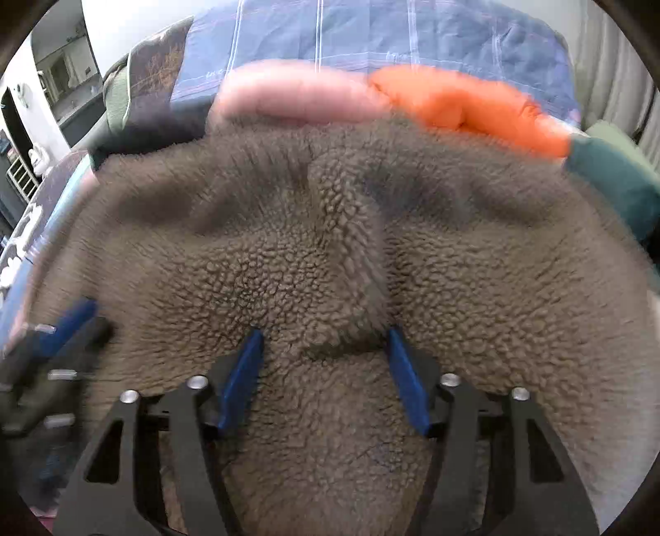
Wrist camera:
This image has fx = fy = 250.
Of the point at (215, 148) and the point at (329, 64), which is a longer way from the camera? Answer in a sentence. In this photo, of the point at (215, 148) and the point at (329, 64), the more distant one is the point at (329, 64).
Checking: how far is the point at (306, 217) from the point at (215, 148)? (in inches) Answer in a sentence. Between the point at (306, 217) and the point at (215, 148), the distance is 3.4 in.
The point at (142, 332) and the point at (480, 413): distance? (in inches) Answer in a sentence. A string stretched from the point at (142, 332) to the point at (480, 413) would measure 5.9 in.
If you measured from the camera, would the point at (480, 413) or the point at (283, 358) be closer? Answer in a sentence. Checking the point at (480, 413) against the point at (283, 358), the one with less depth is the point at (480, 413).
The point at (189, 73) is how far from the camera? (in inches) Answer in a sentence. Seen from the camera, the point at (189, 73) lies at a depth of 24.7 in.
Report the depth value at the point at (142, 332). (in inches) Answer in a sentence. The point at (142, 332) appears at a camera distance of 4.0 in.
